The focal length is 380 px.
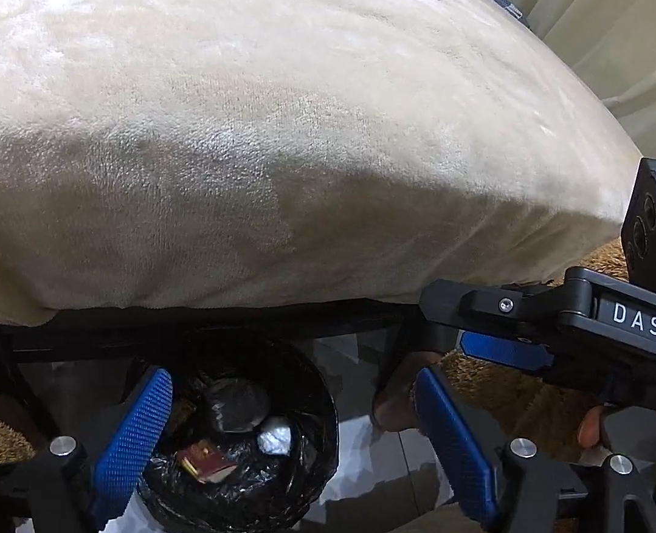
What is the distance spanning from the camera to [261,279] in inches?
9.12

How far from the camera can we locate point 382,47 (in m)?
0.210

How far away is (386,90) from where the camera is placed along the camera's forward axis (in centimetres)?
18.6

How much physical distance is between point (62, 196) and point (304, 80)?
4.57 inches

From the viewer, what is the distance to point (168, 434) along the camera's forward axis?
425 millimetres

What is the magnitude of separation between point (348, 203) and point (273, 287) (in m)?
0.089

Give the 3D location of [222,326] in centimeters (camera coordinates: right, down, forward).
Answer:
(-13.2, 7.5, 45.8)

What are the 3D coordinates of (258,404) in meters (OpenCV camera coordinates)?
(-0.093, 0.190, 0.487)

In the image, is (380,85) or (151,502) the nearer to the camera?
(380,85)

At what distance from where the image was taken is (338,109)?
163mm

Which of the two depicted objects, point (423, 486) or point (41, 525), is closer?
point (41, 525)

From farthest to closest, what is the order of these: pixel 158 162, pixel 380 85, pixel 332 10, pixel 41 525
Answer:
pixel 332 10, pixel 380 85, pixel 158 162, pixel 41 525

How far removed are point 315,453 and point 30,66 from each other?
45.4 centimetres

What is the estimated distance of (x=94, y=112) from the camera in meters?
0.109

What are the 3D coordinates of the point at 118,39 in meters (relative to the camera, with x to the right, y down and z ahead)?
(-0.084, -0.095, 0.117)

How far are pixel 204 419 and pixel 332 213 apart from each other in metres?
0.390

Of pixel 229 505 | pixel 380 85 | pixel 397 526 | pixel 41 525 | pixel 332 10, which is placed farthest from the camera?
pixel 397 526

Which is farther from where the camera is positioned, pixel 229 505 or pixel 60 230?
pixel 229 505

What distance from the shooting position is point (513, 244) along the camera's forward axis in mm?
304

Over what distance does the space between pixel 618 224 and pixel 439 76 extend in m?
0.340

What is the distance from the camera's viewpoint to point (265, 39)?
157 mm

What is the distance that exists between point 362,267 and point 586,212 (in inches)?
9.86

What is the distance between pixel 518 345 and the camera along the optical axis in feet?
0.666
